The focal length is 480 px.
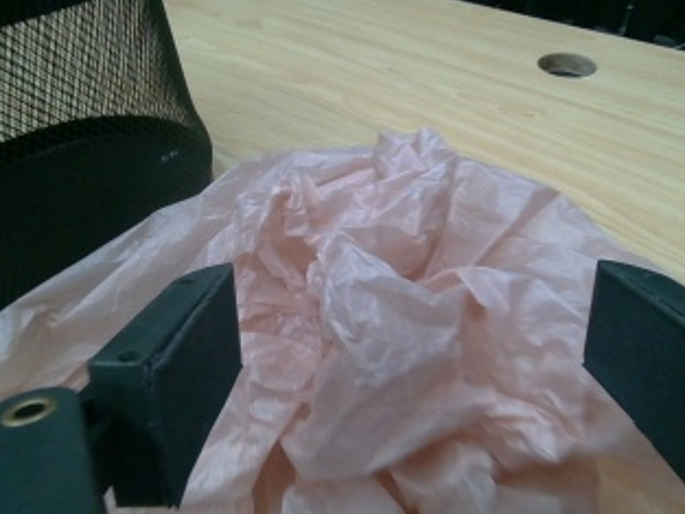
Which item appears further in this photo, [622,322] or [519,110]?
[519,110]

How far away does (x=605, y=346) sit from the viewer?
89 mm

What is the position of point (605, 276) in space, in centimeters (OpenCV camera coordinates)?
(5.0, 0.4, 8.8)

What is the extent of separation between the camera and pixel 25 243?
0.759 feet

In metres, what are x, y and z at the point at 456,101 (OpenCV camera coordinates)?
(0.092, -0.125, 0.377)

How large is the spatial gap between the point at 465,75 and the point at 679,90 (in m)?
0.171

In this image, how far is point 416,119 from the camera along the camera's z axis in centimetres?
36.2

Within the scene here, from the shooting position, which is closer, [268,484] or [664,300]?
[664,300]

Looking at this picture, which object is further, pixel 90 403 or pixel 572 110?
pixel 572 110

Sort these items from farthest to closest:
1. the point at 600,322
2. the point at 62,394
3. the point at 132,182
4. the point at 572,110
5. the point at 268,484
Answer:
the point at 572,110
the point at 132,182
the point at 268,484
the point at 600,322
the point at 62,394

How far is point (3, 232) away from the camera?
223 millimetres

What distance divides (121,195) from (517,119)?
0.912 feet

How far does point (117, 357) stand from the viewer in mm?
66

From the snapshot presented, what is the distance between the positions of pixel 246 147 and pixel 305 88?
0.306 feet

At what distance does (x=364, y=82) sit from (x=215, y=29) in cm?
20.4

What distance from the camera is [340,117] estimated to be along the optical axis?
37.3 cm

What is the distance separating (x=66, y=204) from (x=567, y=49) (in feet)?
1.402

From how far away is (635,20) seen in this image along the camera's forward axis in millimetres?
1775

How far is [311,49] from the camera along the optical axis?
461 millimetres

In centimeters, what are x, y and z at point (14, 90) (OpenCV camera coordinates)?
(-13.5, -6.9, 20.2)

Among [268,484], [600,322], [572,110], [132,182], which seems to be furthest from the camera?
[572,110]

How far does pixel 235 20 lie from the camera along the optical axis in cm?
52.2

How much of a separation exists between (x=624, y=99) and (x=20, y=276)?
42.2 centimetres
